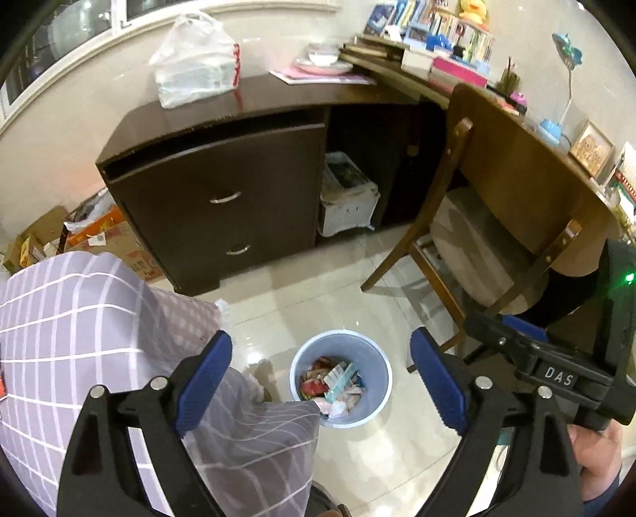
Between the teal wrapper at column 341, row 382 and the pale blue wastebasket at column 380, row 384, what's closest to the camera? The pale blue wastebasket
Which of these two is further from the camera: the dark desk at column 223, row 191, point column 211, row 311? The dark desk at column 223, row 191
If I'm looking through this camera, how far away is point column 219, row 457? 9.8 cm
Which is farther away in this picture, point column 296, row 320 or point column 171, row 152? Point column 296, row 320
